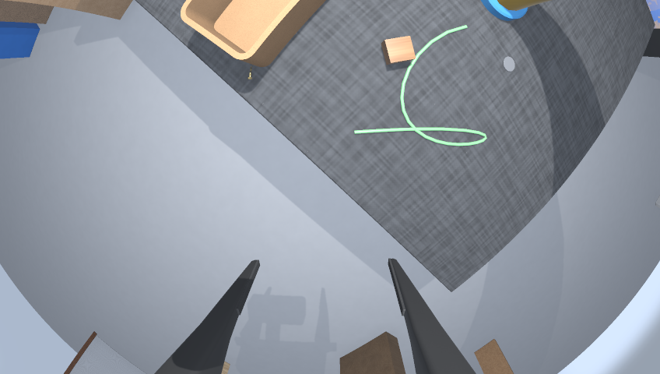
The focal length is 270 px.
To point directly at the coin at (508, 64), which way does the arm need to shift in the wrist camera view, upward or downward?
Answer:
up
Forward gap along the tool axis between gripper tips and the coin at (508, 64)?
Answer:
9.1 in
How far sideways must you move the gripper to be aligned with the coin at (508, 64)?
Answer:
right 10.5 in
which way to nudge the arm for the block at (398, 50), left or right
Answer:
right
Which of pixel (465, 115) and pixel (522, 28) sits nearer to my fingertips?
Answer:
pixel (465, 115)
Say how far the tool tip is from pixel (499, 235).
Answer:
15.9 in
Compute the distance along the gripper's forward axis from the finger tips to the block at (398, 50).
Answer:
8.0 in
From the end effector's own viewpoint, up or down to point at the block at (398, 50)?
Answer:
up
